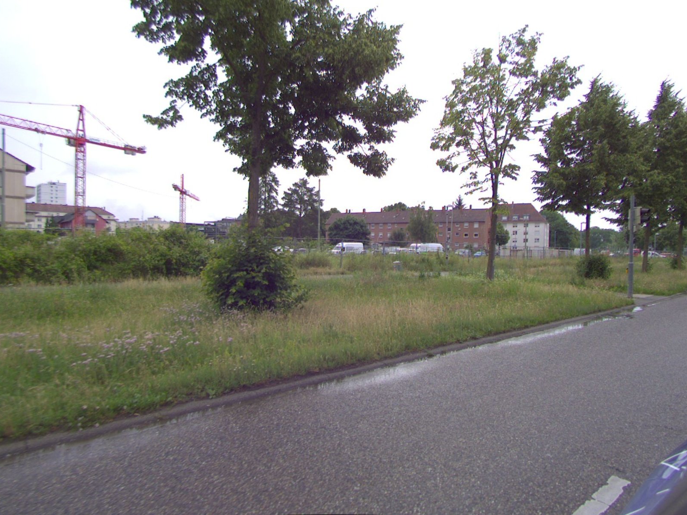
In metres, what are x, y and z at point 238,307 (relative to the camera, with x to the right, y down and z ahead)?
(-2.11, 0.98, 8.55)

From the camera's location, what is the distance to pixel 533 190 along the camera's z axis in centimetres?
2302

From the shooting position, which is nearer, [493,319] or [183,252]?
[493,319]

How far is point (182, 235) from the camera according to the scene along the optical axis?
62.7ft

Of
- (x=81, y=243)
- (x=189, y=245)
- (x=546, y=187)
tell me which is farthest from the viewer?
(x=546, y=187)

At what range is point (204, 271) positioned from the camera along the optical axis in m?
8.76

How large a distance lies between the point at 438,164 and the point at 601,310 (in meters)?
9.59

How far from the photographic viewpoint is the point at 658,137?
27.6 meters

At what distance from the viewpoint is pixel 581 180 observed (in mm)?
23324

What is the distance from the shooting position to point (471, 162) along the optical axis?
15.4m

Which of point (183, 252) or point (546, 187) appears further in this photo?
point (546, 187)

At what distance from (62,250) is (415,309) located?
45.0 feet

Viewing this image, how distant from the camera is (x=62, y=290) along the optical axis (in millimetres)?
10543

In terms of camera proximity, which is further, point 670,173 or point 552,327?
point 670,173

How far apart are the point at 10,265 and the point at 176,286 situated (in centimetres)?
640

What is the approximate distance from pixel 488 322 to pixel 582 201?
16.4 m

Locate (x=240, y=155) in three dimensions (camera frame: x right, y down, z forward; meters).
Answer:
(-2.31, -2.19, 9.44)

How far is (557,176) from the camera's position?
21022 millimetres

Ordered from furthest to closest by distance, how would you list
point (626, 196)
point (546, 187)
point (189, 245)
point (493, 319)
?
point (626, 196) > point (546, 187) > point (189, 245) > point (493, 319)

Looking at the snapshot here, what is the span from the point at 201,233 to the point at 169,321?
12.8 meters

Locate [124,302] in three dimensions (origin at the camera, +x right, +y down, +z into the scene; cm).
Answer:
(-531, 104, 1019)

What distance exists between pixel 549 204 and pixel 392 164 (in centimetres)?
1590

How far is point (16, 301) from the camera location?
9.30 meters
